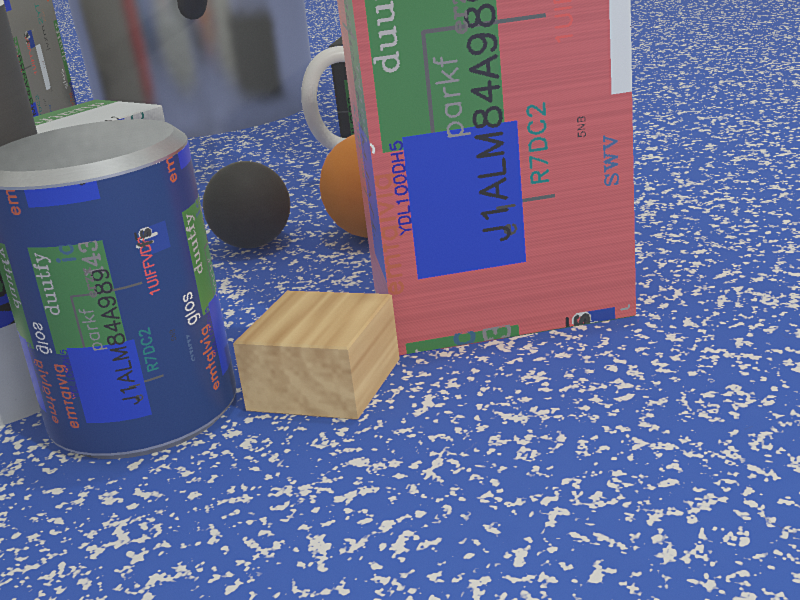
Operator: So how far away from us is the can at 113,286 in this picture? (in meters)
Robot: 0.341 metres
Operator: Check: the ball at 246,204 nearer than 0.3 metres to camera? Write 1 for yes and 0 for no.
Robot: 0
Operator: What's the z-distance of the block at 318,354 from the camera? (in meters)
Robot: 0.370 metres
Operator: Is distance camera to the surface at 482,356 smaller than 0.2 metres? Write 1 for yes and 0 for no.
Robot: 0
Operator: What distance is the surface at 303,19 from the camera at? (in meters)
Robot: 0.872 metres
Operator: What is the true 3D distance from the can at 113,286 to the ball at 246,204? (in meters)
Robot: 0.201 metres
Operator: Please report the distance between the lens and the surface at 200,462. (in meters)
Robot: 0.362 metres
